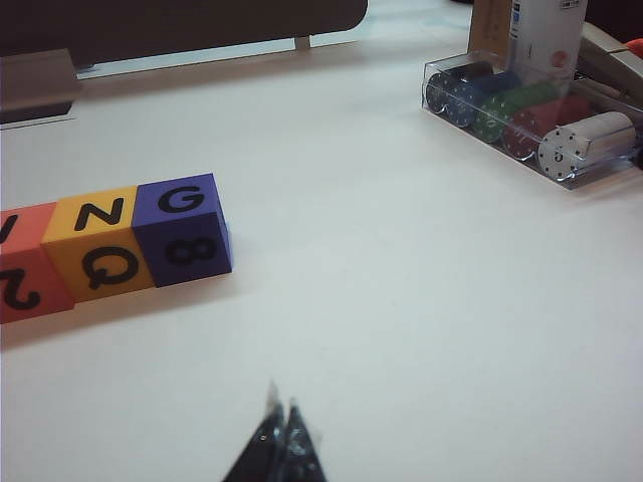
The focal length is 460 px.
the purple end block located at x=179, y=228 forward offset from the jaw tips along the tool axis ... 18.0 centimeters.
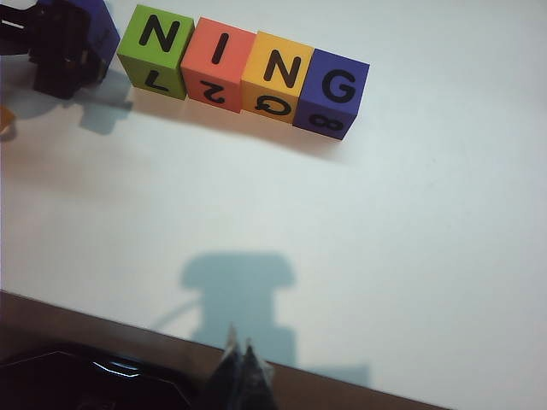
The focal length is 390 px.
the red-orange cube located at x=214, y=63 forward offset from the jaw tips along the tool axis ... 27.7 centimeters.
